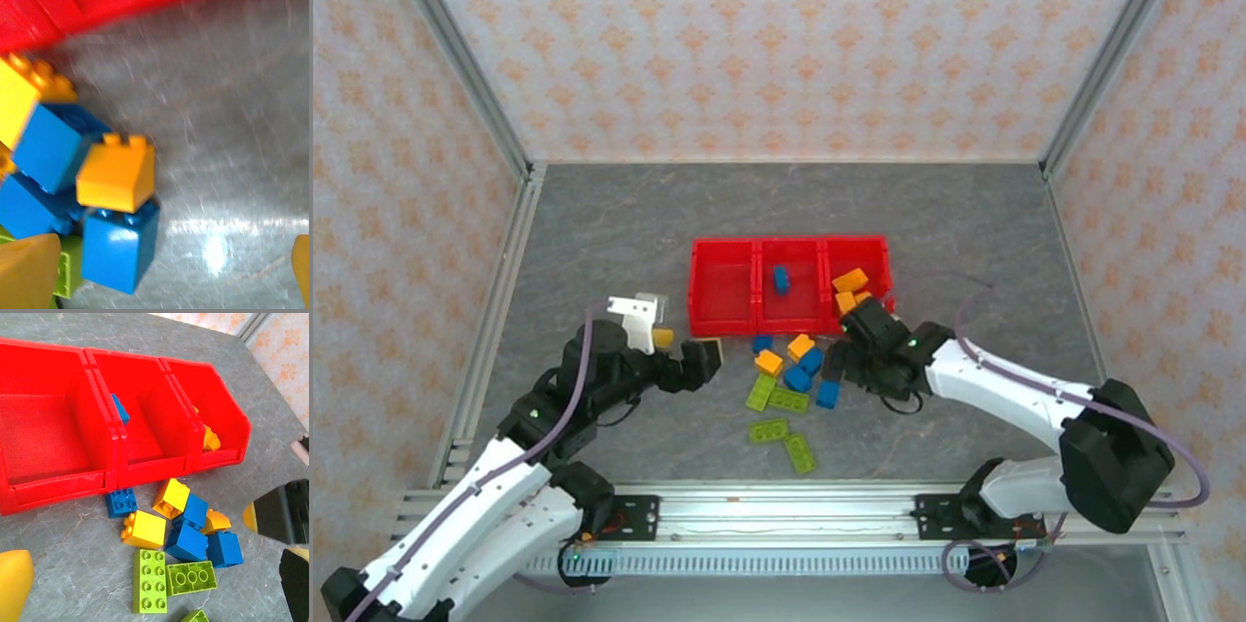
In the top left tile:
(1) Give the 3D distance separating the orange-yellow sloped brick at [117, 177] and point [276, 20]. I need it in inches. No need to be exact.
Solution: 4
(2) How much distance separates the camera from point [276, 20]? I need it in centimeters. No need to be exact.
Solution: 12
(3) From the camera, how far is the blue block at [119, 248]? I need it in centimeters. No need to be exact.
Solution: 13
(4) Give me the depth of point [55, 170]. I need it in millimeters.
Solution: 137
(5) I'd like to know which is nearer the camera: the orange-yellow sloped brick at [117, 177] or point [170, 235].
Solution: orange-yellow sloped brick at [117, 177]
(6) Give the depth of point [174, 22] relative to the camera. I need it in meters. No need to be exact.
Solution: 0.13
